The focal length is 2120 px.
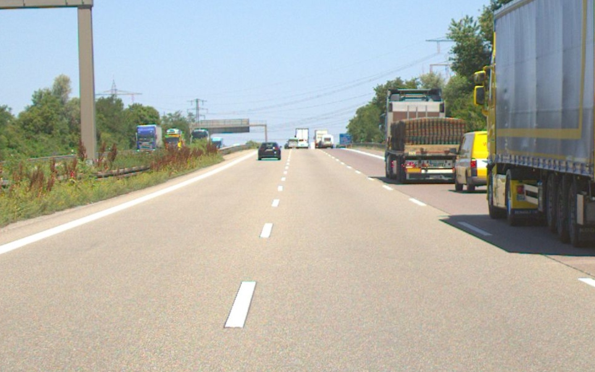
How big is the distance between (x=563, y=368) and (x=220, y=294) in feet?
25.1

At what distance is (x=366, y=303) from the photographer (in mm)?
20787

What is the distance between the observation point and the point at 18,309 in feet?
66.2

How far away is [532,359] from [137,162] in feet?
200

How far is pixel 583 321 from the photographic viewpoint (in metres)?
18.4

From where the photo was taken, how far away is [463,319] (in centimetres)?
1886

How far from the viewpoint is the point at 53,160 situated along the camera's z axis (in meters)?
52.8

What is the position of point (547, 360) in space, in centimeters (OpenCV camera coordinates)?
(178, 123, 1502)

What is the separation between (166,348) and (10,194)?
90.9ft

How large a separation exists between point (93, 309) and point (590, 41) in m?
12.5

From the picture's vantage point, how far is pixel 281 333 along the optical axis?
57.6 ft

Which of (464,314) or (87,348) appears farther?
(464,314)

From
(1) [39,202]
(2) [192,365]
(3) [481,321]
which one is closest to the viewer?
(2) [192,365]

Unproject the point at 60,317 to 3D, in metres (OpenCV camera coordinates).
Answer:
(-2.14, 1.18, 19.19)

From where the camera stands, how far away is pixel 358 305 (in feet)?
65.9

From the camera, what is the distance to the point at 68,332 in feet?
57.6

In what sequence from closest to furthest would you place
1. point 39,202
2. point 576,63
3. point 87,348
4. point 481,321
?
point 87,348, point 481,321, point 576,63, point 39,202

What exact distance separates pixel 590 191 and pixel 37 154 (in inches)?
926

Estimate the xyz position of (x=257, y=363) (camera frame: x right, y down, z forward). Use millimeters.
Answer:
(-282, 1238, 14912)

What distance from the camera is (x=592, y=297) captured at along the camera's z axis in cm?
2085

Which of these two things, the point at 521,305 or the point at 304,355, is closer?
the point at 304,355

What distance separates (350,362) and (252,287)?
803 cm
